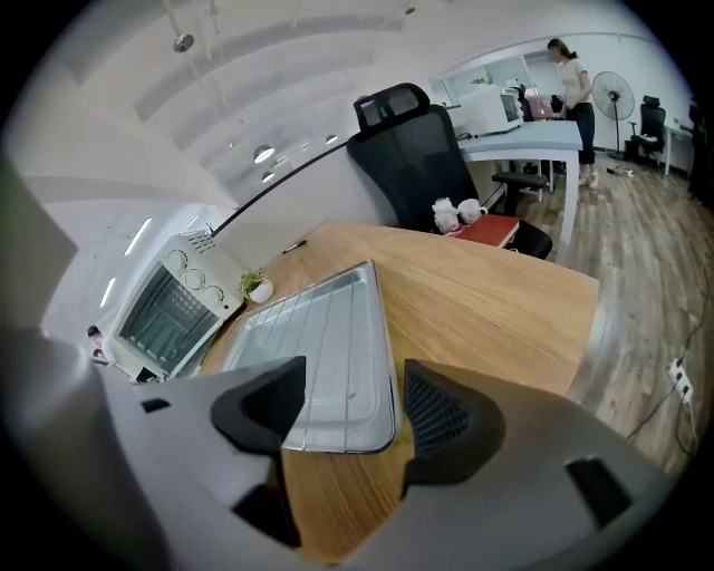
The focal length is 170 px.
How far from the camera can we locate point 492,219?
0.555 m

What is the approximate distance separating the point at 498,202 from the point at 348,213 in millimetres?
1630

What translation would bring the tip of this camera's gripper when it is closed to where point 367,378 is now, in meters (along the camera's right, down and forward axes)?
(0.017, 0.034, 0.027)

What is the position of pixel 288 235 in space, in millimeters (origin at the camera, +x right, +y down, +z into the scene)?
(-285, -183, 673)

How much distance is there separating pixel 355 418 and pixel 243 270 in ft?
2.361

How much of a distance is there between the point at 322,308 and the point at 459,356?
7.24 inches

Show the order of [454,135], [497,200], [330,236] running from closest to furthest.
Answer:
1. [330,236]
2. [454,135]
3. [497,200]

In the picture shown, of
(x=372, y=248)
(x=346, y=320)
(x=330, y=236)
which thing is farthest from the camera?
(x=330, y=236)

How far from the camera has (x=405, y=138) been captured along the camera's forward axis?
1.988 ft

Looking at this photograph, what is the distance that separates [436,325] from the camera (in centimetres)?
13.8

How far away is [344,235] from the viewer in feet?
1.418

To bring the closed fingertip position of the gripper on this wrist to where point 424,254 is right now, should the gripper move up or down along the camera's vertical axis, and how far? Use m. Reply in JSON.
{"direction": "up", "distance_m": 0.086}

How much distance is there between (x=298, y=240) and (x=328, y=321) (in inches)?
22.08

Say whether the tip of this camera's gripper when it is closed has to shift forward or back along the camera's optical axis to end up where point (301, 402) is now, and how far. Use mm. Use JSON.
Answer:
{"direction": "back", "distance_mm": 25}

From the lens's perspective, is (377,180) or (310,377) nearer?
(310,377)

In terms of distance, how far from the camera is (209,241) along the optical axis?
1.454ft

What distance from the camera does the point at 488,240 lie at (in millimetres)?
489

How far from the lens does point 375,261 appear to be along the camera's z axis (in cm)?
26.6

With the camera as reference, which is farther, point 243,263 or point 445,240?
point 243,263

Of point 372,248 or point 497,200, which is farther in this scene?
point 497,200

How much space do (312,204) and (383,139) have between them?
42.9 centimetres

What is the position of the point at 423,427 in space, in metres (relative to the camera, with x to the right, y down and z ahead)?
(0.032, 0.071, 0.062)

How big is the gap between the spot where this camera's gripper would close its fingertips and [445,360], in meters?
0.077

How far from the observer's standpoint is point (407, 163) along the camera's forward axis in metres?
0.642

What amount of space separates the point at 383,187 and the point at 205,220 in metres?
5.138

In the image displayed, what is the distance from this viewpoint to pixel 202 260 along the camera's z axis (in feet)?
1.093

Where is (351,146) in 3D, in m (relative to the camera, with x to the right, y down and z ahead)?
(-0.017, -0.585, 0.631)
